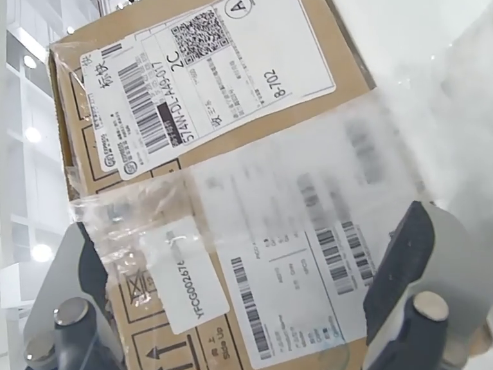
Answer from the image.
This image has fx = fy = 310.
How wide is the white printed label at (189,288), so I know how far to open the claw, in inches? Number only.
1.1
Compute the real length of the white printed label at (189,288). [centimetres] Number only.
4.8
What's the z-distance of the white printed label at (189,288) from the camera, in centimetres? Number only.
14.6
